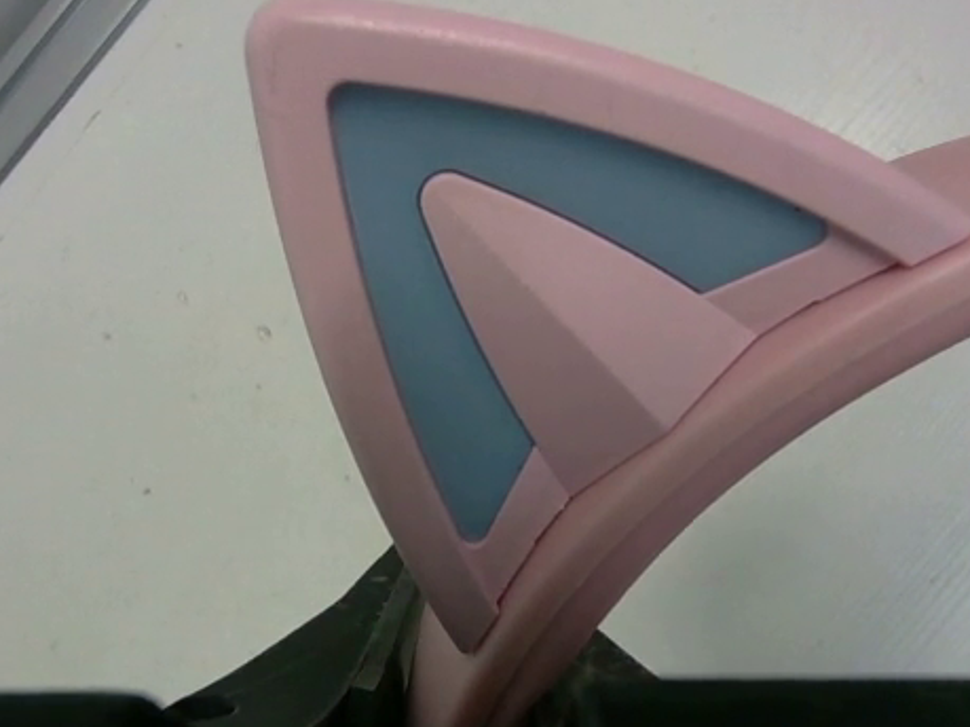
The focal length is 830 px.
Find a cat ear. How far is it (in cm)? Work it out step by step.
Pixel: (544, 231)
Edges: (354, 0), (691, 405)
Apparent span = sqrt((691 - 354)^2 + (405 - 0)^2) = 527 px
True span: about 3.9 cm
Distance = focal length * true span / apparent span = 830 * 3.9 / 527 = 6.1 cm
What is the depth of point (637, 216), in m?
0.063
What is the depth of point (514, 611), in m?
0.074
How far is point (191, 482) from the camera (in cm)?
40.6
